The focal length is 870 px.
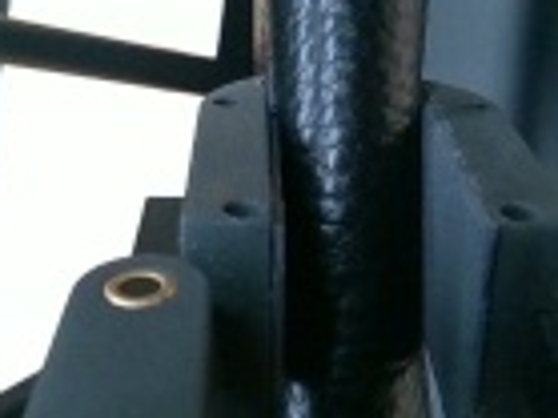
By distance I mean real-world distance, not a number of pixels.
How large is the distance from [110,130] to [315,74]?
0.921 ft

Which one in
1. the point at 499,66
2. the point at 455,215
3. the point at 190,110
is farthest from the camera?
the point at 190,110

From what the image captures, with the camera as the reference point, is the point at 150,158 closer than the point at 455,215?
No

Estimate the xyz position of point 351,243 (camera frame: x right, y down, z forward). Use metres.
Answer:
(0.008, 0.003, 0.096)

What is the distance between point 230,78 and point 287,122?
0.148 m

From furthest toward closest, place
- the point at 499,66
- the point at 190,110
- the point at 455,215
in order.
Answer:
the point at 190,110, the point at 499,66, the point at 455,215

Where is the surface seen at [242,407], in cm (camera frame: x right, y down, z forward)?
(-0.3, 1.8, 8.3)

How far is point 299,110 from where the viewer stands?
0.316 ft

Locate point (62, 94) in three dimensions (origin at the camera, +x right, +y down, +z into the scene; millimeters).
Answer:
(-99, -53, 393)

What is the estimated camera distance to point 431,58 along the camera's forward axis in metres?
0.243

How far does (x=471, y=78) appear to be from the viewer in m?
0.234

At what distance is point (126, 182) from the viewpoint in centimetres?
35.4

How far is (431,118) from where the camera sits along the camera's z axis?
0.313ft

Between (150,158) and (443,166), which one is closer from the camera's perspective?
(443,166)

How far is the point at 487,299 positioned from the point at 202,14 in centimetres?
25.9

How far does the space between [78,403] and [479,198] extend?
0.040m

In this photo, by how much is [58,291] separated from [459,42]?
0.230 metres

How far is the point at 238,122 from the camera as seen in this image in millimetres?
98

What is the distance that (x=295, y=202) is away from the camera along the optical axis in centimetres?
9.7

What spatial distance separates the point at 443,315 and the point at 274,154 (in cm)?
2.4

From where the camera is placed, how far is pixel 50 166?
1.310 ft

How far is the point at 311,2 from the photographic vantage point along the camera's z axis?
94mm
